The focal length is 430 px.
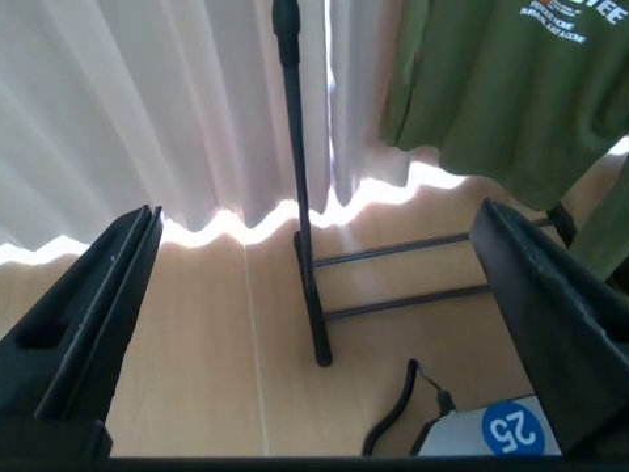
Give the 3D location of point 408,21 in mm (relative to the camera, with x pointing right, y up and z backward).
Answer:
(174, 402, -800)

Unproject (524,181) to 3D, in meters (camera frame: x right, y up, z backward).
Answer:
(0.413, 0.108, -0.860)

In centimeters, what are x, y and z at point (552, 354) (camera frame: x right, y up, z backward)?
(7.2, -3.6, -13.3)

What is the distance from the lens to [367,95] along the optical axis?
94.8cm

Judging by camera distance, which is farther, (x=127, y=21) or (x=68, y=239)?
(x=68, y=239)

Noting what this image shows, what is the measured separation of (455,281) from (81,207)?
1.01m

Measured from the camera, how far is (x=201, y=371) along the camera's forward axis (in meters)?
1.05

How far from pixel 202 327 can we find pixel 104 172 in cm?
46.4

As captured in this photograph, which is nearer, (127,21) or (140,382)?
(127,21)

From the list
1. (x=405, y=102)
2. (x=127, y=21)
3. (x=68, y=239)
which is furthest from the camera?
(x=68, y=239)

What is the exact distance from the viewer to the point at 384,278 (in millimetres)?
1158

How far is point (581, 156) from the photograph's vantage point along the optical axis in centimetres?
73.8

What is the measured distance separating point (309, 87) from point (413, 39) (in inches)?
8.81

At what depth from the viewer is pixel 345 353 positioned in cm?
106.5

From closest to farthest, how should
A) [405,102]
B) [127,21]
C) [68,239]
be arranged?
[127,21], [405,102], [68,239]

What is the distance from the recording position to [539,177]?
0.82m

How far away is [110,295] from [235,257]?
1.08 metres

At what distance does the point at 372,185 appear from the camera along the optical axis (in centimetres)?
122.6

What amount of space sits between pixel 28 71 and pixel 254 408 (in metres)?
0.86

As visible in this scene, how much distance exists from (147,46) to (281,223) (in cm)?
62.1

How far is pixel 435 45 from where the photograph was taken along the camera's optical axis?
808 mm

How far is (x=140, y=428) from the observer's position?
3.237 feet

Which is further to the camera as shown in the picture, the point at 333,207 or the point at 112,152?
the point at 333,207
